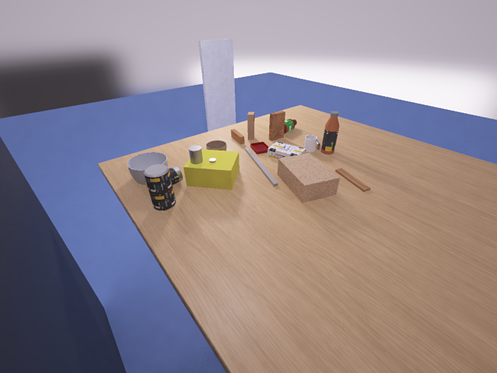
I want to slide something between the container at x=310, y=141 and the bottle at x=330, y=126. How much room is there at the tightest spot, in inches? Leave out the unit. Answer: 0.9
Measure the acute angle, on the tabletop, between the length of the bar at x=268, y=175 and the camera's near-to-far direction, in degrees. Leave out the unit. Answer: 20
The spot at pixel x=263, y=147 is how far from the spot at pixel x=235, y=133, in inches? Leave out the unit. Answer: 5.7
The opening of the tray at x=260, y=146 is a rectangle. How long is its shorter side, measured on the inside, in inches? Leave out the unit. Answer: 2.3
